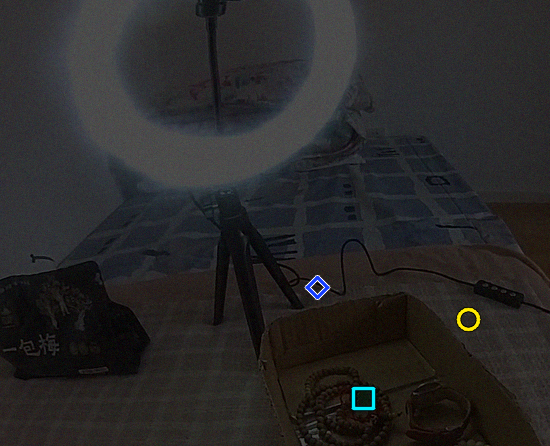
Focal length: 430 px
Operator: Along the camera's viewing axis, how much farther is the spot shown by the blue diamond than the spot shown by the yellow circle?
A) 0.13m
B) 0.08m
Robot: A)
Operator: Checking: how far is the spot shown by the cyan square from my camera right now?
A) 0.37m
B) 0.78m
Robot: A)
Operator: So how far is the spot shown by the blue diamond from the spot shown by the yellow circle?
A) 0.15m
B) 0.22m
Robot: B)
